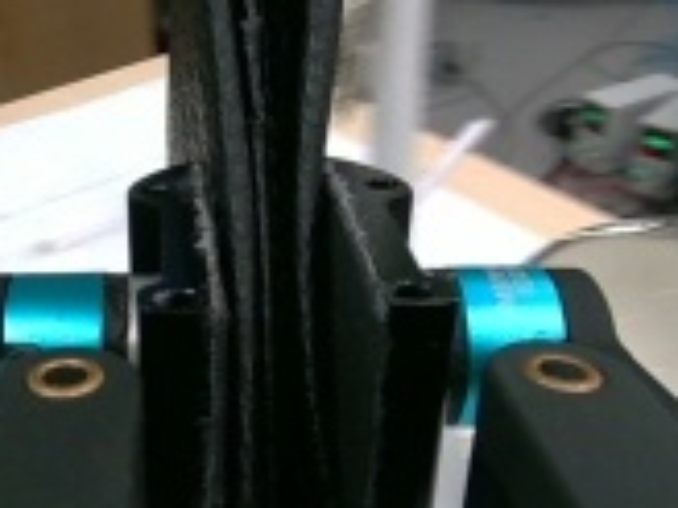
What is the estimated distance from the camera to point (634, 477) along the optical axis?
0.216ft

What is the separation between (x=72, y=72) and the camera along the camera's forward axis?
211.0cm

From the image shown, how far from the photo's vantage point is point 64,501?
2.26 inches

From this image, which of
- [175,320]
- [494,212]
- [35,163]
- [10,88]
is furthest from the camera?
[10,88]

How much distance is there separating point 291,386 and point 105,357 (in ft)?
0.084

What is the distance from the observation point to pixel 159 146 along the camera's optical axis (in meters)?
0.626

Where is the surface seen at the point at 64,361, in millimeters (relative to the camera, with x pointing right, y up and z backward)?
(-23, -9, -73)

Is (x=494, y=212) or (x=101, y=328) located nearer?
(x=101, y=328)

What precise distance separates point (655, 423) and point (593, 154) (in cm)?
196.2

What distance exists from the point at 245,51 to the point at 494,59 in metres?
2.493

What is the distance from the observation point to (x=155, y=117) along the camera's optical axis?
2.202 feet

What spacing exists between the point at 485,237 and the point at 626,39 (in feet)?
7.380

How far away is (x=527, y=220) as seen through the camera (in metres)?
0.556

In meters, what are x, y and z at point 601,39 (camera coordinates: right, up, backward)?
(0.693, 0.580, -2.604)

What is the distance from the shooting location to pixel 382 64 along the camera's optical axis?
34.7 cm

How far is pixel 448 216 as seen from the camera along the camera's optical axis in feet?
1.782

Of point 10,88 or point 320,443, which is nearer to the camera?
point 320,443

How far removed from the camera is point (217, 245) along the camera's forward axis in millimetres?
95

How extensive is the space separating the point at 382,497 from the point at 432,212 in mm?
460

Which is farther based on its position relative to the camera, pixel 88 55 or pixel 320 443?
pixel 88 55

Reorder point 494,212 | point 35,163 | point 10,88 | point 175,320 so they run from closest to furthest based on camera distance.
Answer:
point 175,320
point 494,212
point 35,163
point 10,88

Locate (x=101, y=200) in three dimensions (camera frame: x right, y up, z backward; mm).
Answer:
(-153, 35, -564)
